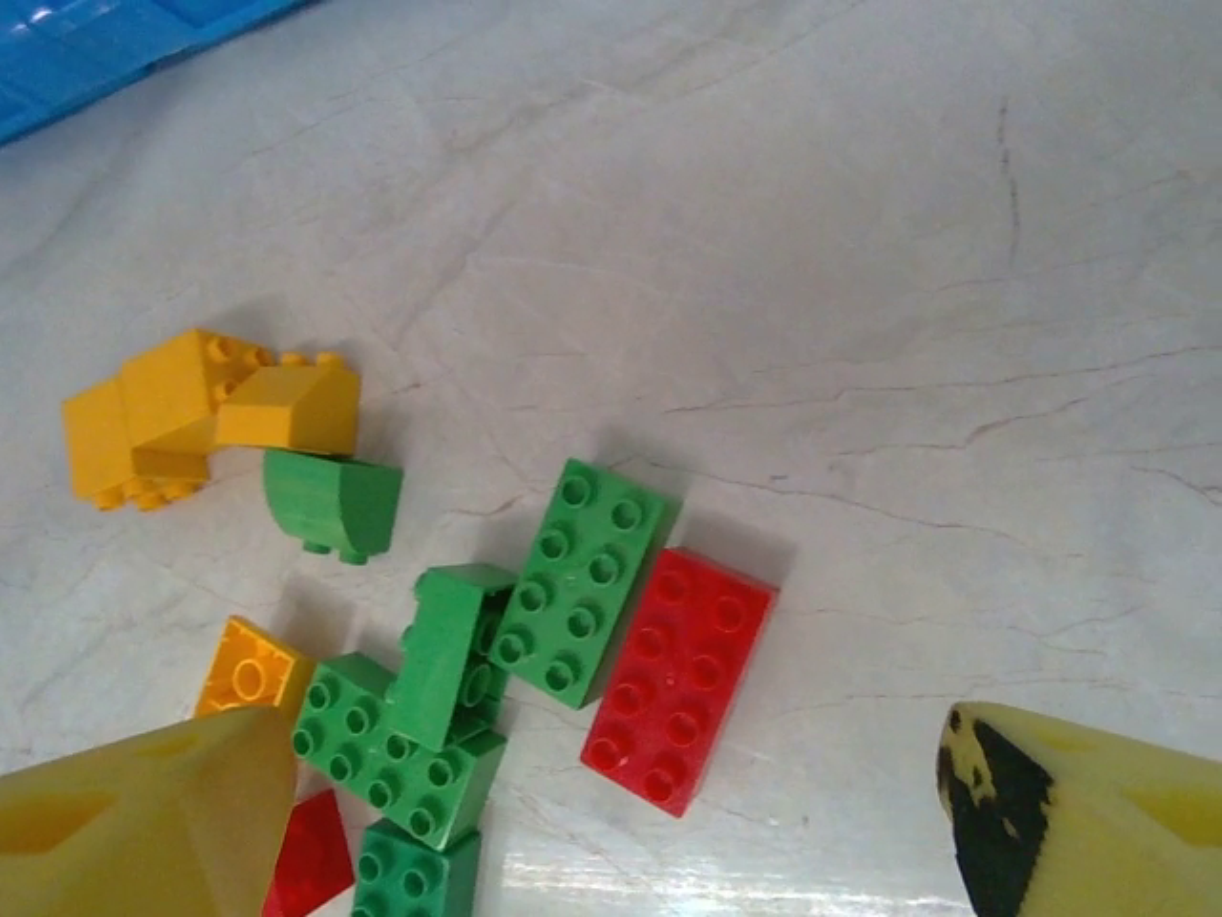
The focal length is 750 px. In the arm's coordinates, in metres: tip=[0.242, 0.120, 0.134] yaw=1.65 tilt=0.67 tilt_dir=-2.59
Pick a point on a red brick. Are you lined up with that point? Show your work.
Red brick: at (682, 679)
Going straight down, the gripper lands at: (754, 647)
Offset right in the picture ≈ -0.019 m
Offset up in the picture ≈ -0.009 m
Picture right, in the arm's axes = (cos(yaw), sin(yaw)) = (cos(1.65), sin(1.65)) = (-0.079, 0.997)
Picture up, in the arm's axes = (-sin(yaw), cos(yaw)) = (-0.997, -0.079)
Move = offset right × picture right + offset up × picture up = -0.019 × (-0.079, 0.997) + (-0.009) × (-0.997, -0.079) = (0.010, -0.018) m
New position = tip + move = (0.242, 0.120) + (0.010, -0.018) = (0.252, 0.102) m
Distance to move = √(0.010² + (-0.018)²) = 0.021 m
Lined up (within 0.02 m)? 0.021 ≥ 0.02, so no
